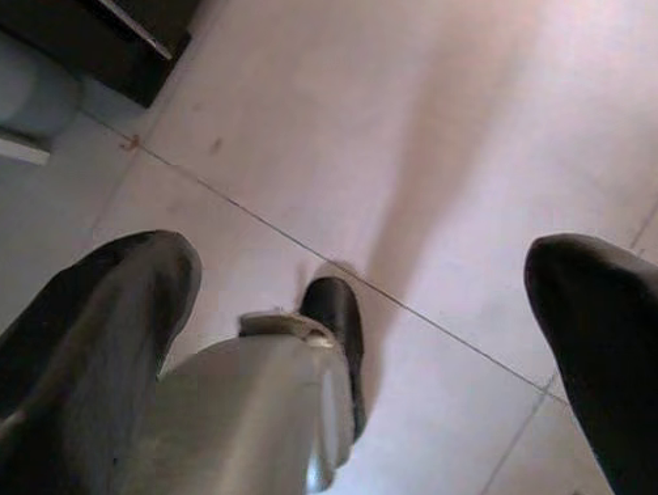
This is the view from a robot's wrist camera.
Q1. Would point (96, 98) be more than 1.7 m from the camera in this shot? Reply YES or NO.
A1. NO.

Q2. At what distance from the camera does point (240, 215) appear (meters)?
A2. 0.653 m.

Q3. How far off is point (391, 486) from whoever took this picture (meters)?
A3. 0.628 m.

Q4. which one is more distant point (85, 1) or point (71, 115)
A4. Point (71, 115).

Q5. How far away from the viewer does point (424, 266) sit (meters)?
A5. 0.617 m.

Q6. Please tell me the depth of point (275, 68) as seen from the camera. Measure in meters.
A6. 0.641 m.

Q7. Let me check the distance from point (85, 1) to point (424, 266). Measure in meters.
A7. 0.441 m.

